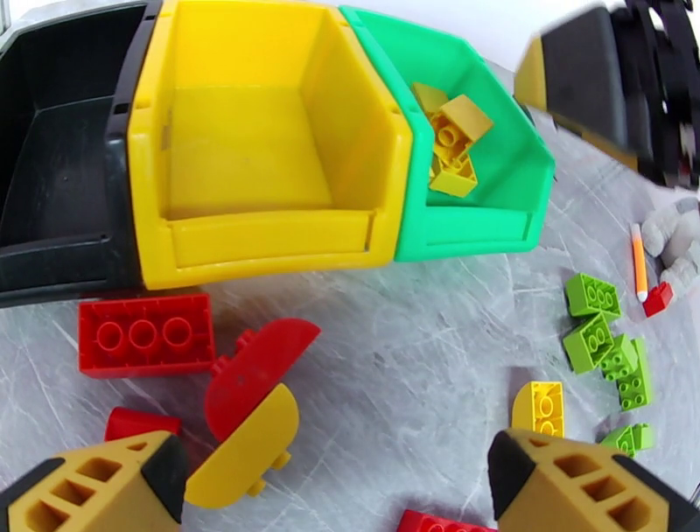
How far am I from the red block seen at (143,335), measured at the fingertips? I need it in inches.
4.1 inches
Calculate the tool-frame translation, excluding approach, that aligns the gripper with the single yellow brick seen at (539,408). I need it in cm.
Right: 11.8 centimeters, then down: 7.2 centimeters
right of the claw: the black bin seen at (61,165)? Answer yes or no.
No
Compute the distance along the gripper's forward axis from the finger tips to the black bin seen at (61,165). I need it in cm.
12.9 centimeters
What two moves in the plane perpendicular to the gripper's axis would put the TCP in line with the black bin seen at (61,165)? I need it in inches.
Left: 7.1 inches, then up: 2.6 inches
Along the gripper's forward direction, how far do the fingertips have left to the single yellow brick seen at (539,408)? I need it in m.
0.069 meters
